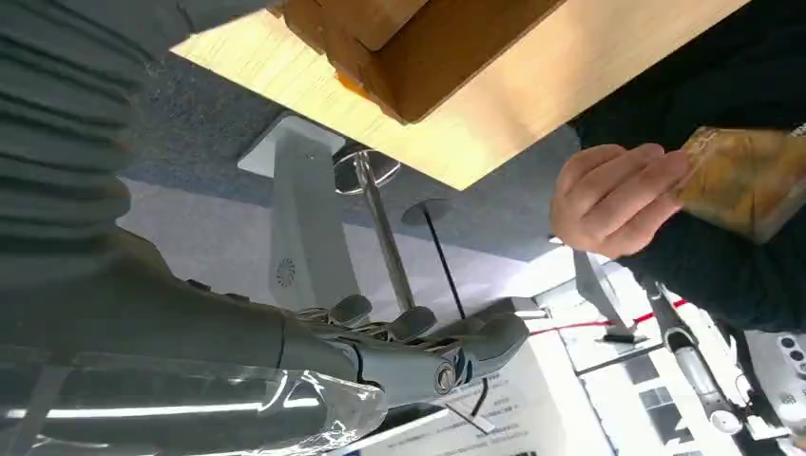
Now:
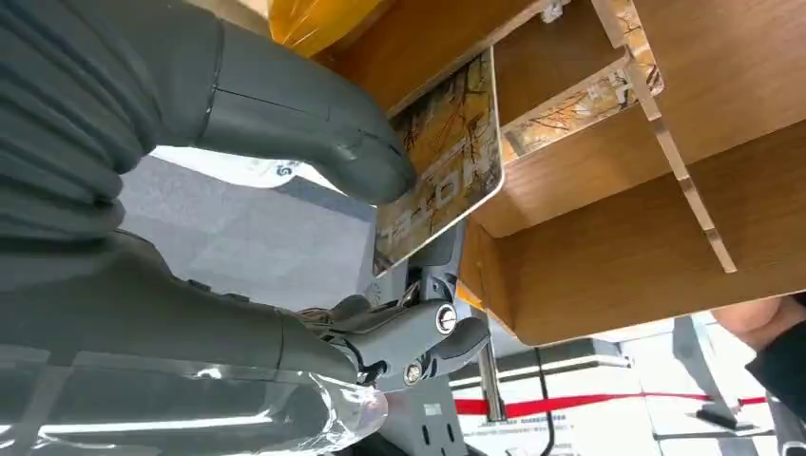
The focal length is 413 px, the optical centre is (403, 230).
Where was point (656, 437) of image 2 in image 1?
[577, 374]
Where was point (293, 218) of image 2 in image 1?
[190, 215]
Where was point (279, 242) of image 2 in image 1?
[180, 245]
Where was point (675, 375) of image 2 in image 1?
[584, 315]
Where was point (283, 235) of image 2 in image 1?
[183, 235]
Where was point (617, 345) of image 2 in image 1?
[533, 299]
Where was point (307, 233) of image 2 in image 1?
[210, 229]
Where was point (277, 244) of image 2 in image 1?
[177, 248]
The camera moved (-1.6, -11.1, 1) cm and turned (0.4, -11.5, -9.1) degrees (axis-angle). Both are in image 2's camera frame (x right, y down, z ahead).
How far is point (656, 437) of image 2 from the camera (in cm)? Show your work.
Match in image 1: (577, 374)
Lens distortion: small
With the camera's turn undone = (577, 374) rotated by (-0.4, 11.5, 9.1) degrees = (656, 429)
Disparity in y = 429 - 437 = -8 px, too small to triangulate
Depth ~ 465.4 cm
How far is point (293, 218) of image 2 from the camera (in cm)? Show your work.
Match in image 1: (190, 215)
Lens distortion: small
With the camera's turn undone = (190, 215) rotated by (-0.4, 11.5, 9.1) degrees = (290, 194)
Disparity in y = 194 - 218 = -24 px
Pixels from centre = 194 - 230 = -36 px
Depth = (focal length * move down - pixels from centre * move ahead) / disparity = (413 * (-11.1) - (-36) * 1) / (-24) = (-4584.3 - (-36)) / (-24) = -4548.3 / (-24) = 189.5 cm
